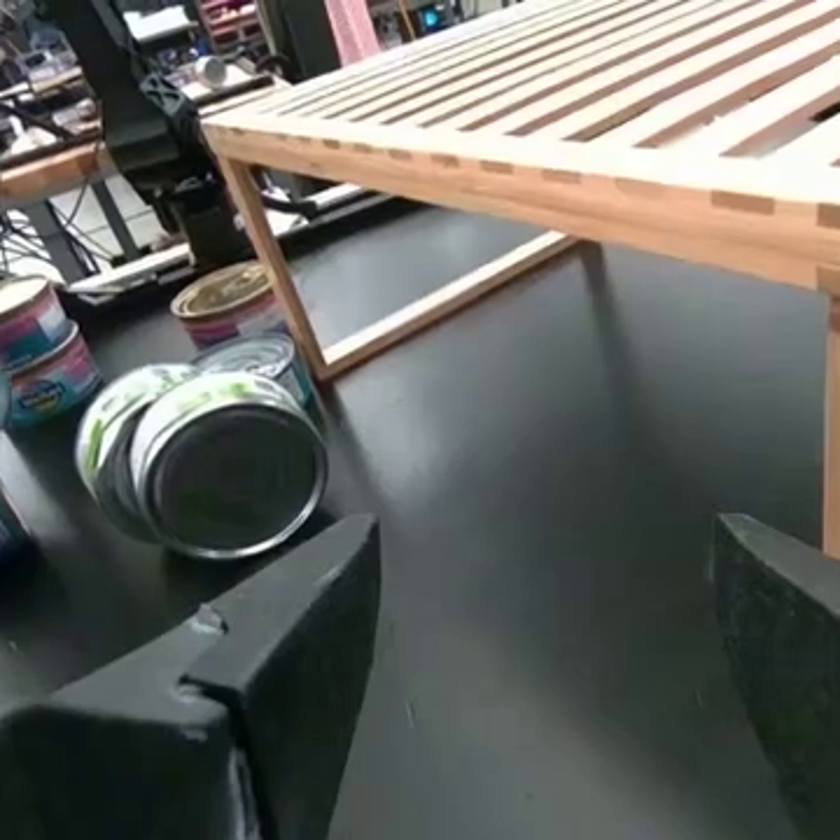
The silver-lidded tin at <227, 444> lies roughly 10.0 in from the fingertips.
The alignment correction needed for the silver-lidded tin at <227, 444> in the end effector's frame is 4.7 in to the left and 2.8 in down.
